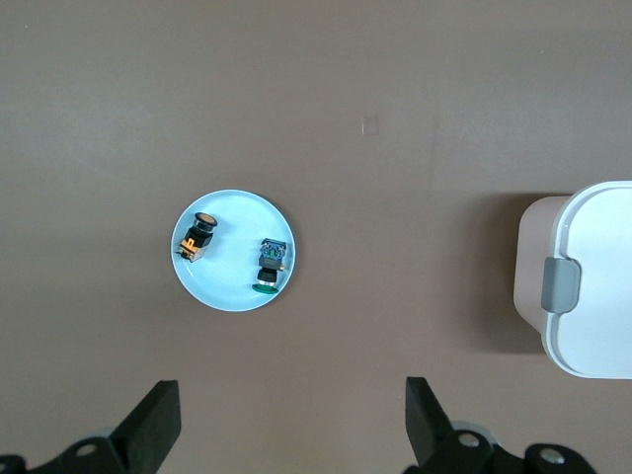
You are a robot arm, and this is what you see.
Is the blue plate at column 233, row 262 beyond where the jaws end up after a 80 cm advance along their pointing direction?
Nope.
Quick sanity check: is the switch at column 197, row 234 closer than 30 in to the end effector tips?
Yep.
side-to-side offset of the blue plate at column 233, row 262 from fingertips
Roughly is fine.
5 in to the left.
